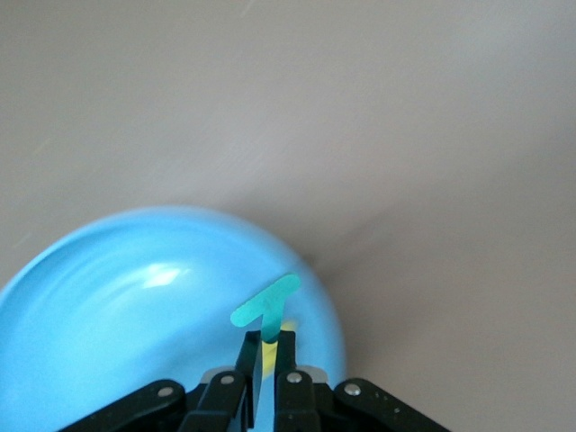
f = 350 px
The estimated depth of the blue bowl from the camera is 205 millimeters.
